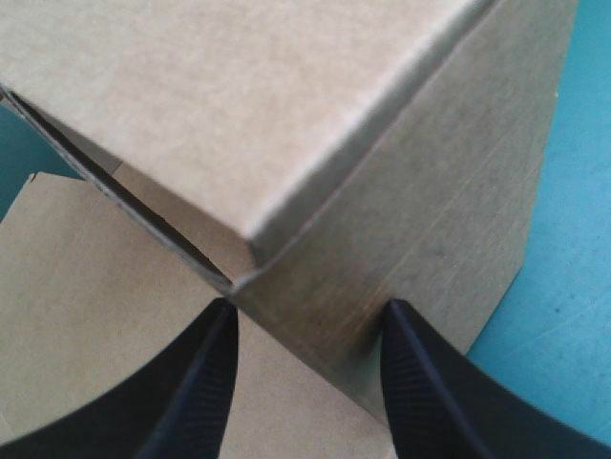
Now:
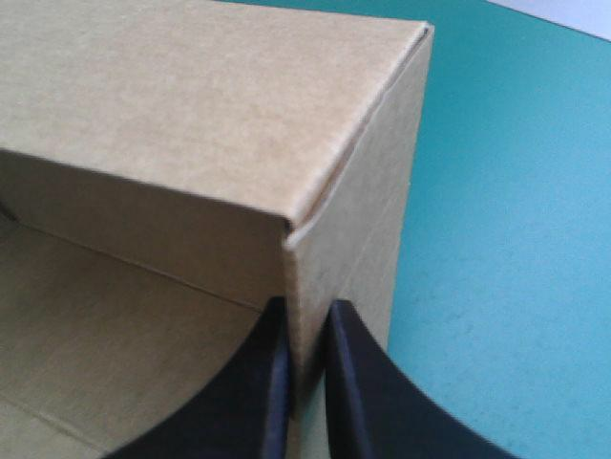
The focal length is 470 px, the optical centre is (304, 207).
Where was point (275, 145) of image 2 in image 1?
moved
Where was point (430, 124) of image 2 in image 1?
out of view
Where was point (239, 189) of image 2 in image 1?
moved
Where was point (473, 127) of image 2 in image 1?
out of view
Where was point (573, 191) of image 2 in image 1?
out of view
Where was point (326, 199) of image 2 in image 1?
moved
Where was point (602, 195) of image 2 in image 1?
out of view
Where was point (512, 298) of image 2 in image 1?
out of view
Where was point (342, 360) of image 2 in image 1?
on the gripper
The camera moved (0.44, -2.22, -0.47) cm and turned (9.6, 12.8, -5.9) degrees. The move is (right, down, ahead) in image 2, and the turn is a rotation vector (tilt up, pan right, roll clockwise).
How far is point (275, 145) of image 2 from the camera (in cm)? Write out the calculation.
In image 1: it moved, so can't triangulate
Depth ≈ 8.9 cm
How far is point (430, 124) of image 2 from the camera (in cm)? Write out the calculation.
In image 1: out of view, so can't triangulate
Depth ≈ 33.9 cm
